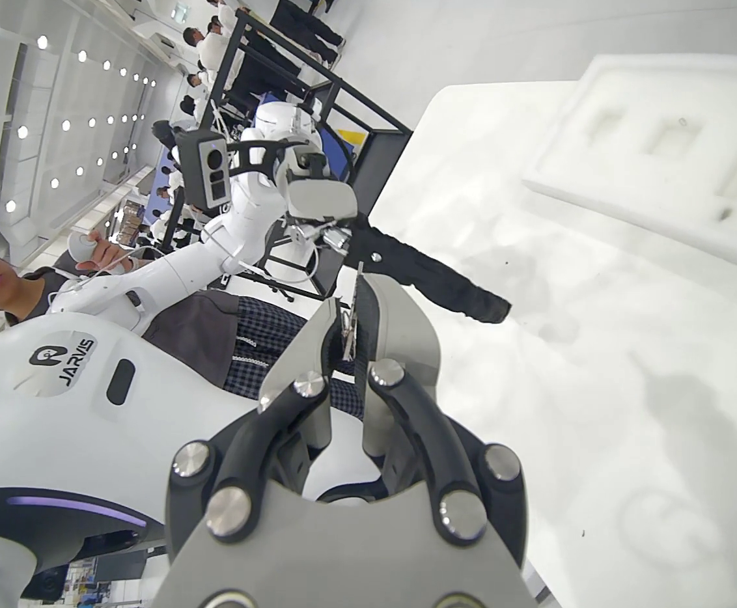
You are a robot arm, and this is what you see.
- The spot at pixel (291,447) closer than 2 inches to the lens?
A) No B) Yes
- A) No
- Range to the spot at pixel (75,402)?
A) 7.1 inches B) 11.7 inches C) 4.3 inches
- B) 11.7 inches
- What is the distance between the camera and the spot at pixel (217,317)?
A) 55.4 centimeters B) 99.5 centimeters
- B) 99.5 centimeters
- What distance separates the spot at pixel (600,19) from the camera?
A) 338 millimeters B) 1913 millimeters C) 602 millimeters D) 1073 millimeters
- D) 1073 millimeters
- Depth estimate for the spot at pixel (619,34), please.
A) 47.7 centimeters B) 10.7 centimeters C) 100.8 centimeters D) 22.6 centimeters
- C) 100.8 centimeters
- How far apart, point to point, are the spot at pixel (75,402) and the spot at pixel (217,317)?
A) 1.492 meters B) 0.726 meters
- B) 0.726 meters
